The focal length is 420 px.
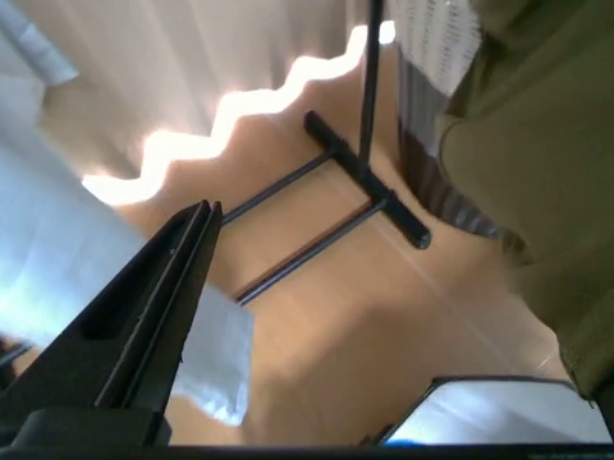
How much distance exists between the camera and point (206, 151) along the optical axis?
884 mm

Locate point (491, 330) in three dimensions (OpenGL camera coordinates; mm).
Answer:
(350, -190, -763)

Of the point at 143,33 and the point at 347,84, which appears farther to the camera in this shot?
the point at 347,84

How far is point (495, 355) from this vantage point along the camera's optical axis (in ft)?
2.434

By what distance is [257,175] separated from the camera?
2.934 ft

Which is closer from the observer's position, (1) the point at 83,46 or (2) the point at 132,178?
(1) the point at 83,46

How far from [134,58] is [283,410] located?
61.7 cm

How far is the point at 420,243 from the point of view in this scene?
81.5 centimetres

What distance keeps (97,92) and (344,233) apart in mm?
484

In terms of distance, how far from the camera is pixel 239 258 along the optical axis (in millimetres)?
830

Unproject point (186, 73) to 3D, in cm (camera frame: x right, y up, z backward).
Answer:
(-20.3, 26.6, -72.3)

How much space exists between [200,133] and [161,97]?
0.381 ft

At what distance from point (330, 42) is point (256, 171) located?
1.014 feet

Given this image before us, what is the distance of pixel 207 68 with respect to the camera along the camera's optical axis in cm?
74.4

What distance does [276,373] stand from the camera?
74.5 centimetres

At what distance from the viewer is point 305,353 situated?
2.500 feet

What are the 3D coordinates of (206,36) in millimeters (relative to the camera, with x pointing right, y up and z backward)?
(-163, 318, -697)

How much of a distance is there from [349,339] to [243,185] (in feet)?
1.252

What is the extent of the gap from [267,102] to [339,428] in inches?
25.47

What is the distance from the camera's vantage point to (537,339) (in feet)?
2.458

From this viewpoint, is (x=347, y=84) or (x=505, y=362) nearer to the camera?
(x=505, y=362)
